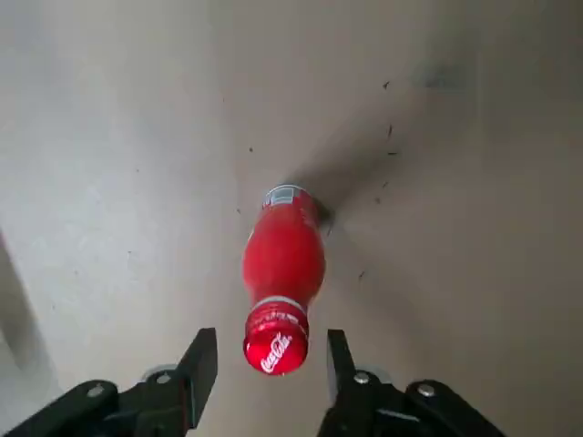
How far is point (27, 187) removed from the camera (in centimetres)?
31.8

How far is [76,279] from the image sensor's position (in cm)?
34.9

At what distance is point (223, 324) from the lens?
361mm

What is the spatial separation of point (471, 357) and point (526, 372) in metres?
0.064

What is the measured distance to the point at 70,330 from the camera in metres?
0.370

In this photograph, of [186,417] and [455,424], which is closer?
[455,424]

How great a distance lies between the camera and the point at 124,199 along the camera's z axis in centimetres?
31.9

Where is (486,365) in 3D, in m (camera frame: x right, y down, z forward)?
(0.204, 0.153, 0.368)

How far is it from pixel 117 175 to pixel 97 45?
0.342 ft

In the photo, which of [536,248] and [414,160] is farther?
[536,248]

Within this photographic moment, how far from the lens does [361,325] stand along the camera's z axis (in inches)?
14.02

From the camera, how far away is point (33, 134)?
0.302m

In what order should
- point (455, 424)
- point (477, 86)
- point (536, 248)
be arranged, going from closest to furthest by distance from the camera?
point (455, 424), point (477, 86), point (536, 248)

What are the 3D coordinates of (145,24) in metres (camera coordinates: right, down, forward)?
(-0.114, -0.152, 0.271)

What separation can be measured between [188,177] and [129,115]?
7.0 centimetres

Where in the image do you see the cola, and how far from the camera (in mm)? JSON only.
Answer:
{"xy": [283, 264], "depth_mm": 186}

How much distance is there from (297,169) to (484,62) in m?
0.169

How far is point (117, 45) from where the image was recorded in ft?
0.907
